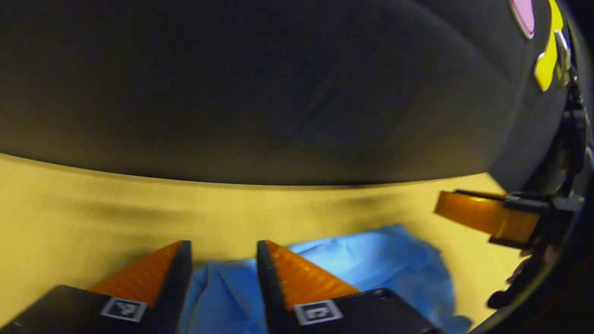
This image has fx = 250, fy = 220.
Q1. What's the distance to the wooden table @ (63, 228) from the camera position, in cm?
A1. approximately 13.9 cm

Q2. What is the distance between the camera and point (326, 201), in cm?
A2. approximately 28.5 cm

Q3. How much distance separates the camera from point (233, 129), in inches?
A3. approximately 6.8 in

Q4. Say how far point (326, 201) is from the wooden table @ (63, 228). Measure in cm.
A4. approximately 27.6 cm

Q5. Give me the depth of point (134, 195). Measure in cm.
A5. approximately 20.4 cm

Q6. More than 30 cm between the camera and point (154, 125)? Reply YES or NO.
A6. NO

